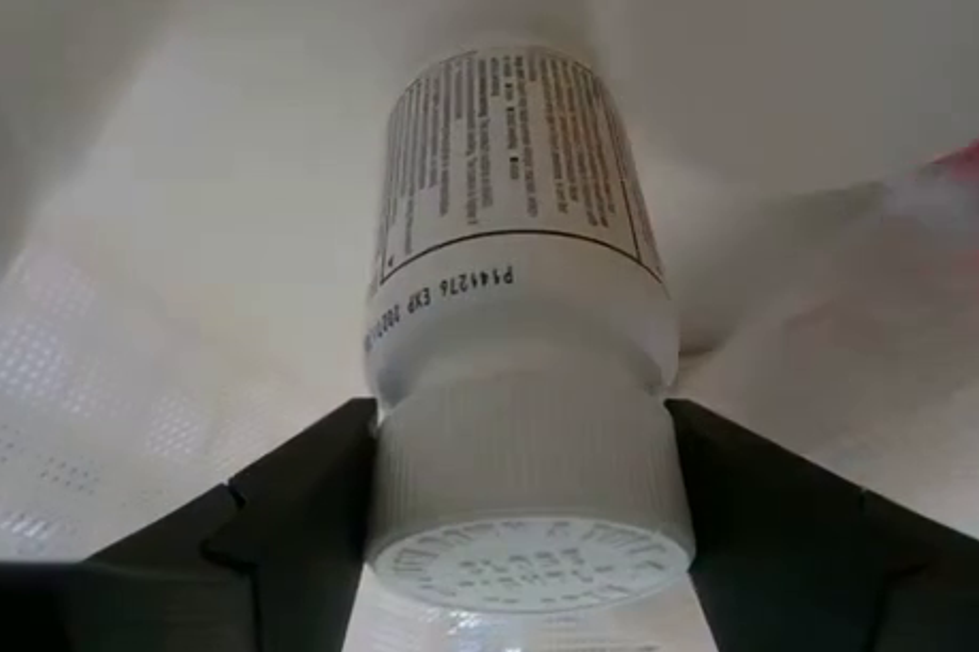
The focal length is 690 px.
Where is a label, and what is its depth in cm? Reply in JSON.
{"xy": [508, 145], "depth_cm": 10.5}
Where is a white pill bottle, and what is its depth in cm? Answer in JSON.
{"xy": [532, 516], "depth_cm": 7.6}
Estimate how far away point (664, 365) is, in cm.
10.0
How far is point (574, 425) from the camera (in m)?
0.082
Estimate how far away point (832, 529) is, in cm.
6.4
